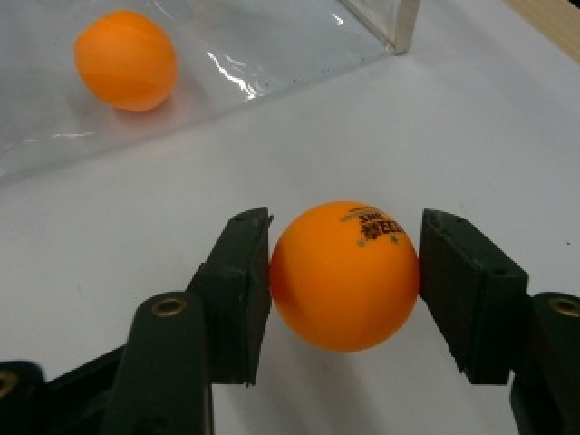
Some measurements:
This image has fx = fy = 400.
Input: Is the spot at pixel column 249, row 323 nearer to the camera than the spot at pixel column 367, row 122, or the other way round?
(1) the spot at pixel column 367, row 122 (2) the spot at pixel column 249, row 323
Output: 2
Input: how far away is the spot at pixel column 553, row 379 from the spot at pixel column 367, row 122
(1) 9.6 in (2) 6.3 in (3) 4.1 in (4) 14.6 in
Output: 2
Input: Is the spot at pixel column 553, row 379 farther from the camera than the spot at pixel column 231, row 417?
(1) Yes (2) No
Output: 2
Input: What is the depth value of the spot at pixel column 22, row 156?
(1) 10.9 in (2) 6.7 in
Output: 2
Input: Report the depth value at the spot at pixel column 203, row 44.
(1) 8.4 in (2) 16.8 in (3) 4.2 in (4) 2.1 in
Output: 1
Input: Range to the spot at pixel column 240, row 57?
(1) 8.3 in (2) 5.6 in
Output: 1
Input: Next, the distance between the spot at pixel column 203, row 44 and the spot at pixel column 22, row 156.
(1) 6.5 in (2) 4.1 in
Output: 2
